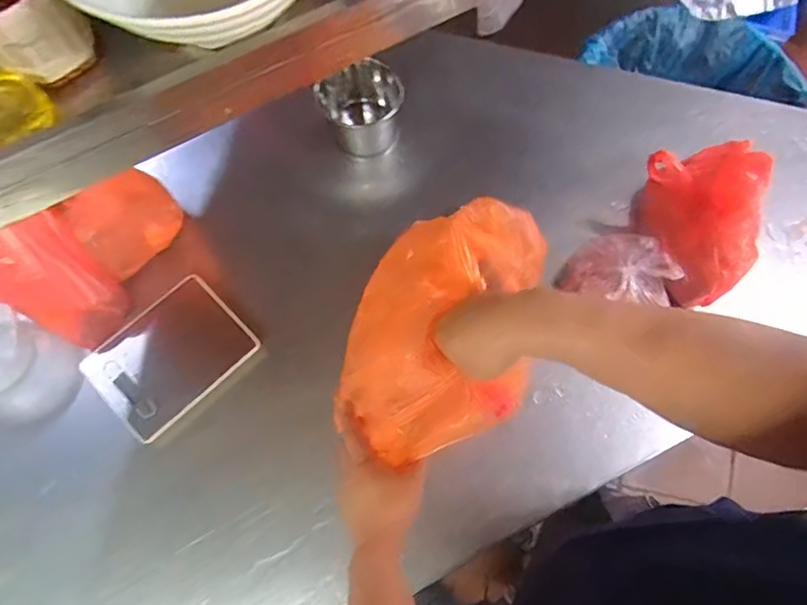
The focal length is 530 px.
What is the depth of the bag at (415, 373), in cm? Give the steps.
Opposite edges: (467, 202), (414, 462)
True size: about 26.5 cm
Size in pixels = sqrt((467 - 414)^2 + (462 - 202)^2) = 265 px
Distance from the camera = focal length * true size / size in pixels = 530 * 26.5 / 265 = 53.0 cm
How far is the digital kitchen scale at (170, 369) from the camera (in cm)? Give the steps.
Opposite edges: (109, 408), (228, 306)
True size: about 20.2 cm
Size in pixels = sqrt((228 - 109)^2 + (408 - 306)^2) = 157 px
Distance from the camera = focal length * true size / size in pixels = 530 * 20.2 / 157 = 68.2 cm
